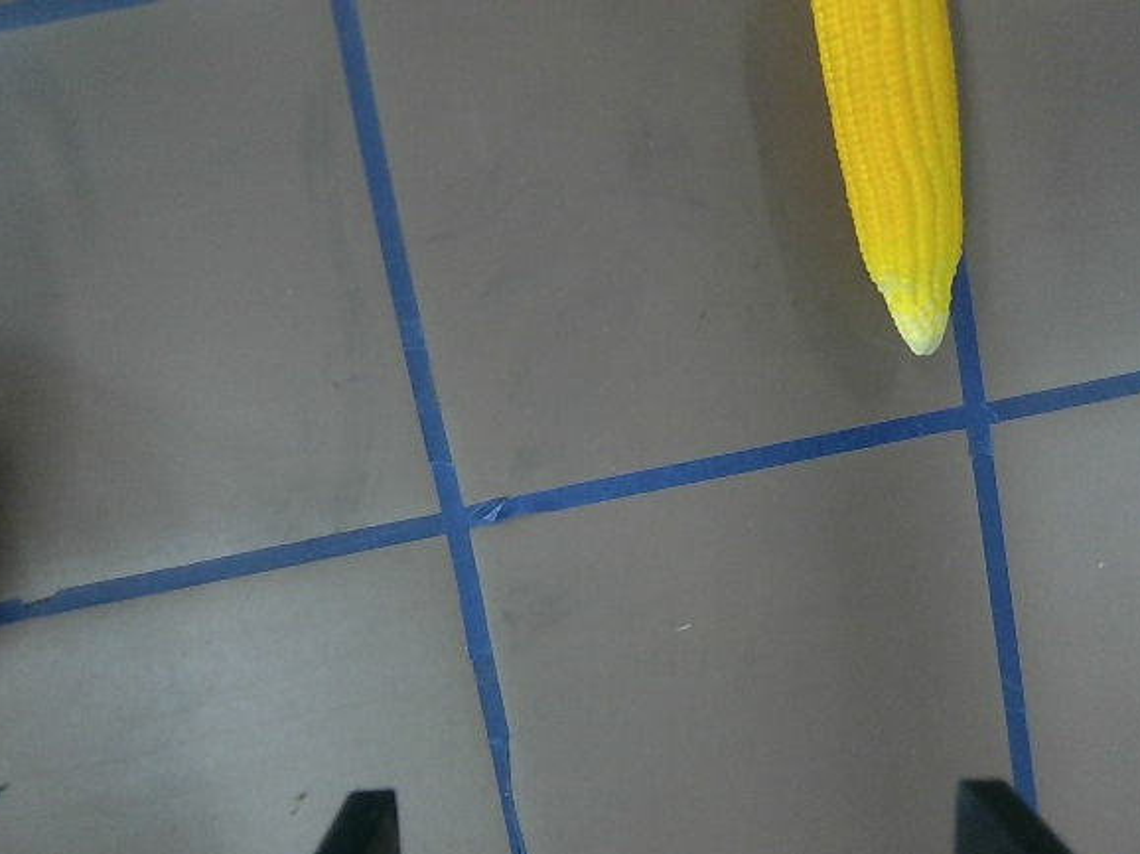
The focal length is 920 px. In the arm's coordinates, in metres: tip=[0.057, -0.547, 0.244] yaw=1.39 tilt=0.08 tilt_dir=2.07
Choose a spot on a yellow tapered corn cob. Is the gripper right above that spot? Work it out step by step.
Yellow tapered corn cob: pixel (894, 139)
Going straight down, the gripper lands at: (602, 574)
Error right in the image ≈ 0.113 m
Error up in the image ≈ 0.175 m
Image right, in the arm's axes = (cos(yaw), sin(yaw)) = (cos(1.39), sin(1.39)) = (0.180, 0.984)
Image up, in the arm's axes = (-sin(yaw), cos(yaw)) = (-0.984, 0.180)
Move = error right · image right + error up · image up = 0.113 · (0.180, 0.984) + 0.175 · (-0.984, 0.180) = (-0.152, 0.143) m
Goal = tip + move = (0.057, -0.547) + (-0.152, 0.143) = (-0.095, -0.404) m
Length of the move = √((-0.152)² + 0.143²) = 0.209 m
Lined up (within 0.02 m)? 0.209 ≥ 0.02, so no
